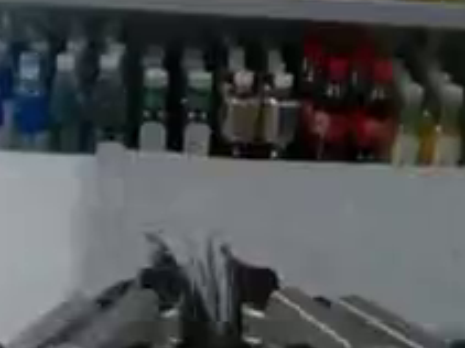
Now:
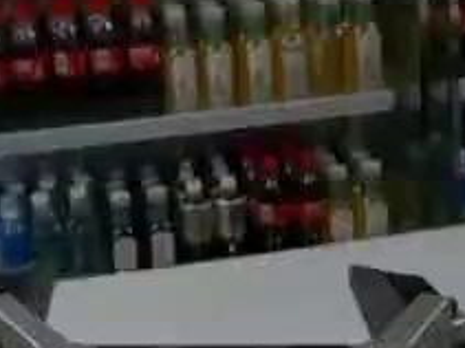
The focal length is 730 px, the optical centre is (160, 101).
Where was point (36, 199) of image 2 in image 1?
[61, 61]
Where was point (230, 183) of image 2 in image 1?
[285, 82]
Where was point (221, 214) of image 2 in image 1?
[269, 115]
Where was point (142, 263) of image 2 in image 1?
[171, 152]
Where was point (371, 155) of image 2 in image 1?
[451, 78]
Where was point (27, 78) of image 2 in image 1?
out of view
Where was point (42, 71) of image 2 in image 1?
out of view
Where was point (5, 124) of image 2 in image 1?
out of view
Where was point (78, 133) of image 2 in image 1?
out of view
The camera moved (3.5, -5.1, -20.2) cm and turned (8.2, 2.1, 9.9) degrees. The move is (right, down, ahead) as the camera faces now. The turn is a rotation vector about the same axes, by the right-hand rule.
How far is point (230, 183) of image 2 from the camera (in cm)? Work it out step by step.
In image 1: (285, 82)
Lens distortion: small
Corrected for the turn = (285, 82) rotated by (-8.2, -2.1, -9.9) degrees = (262, 167)
Parallax in x = 262 - 230 = 32 px
Pixels from centre = 262 - 160 = 102 px
Depth = (focal length × move right - pixels from centre × move ahead) / parallax = (730 × 3.5 - 102 × (-20.2)) / 32 = (2555 - (-2060.4)) / 32 = 4615.4 / 32 = 144.2 cm
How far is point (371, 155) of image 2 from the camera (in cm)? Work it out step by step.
In image 1: (451, 78)
Lens distortion: small
Corrected for the turn = (451, 78) rotated by (-8.2, -2.1, -9.9) degrees = (422, 135)
Parallax in x = 422 - 371 = 51 px
Pixels from centre = 422 - 160 = 262 px
Depth = (focal length × move right - pixels from centre × move ahead) / parallax = (730 × 3.5 - 262 × (-20.2)) / 51 = (2555 - (-5292.4)) / 51 = 7847.4 / 51 = 153.9 cm
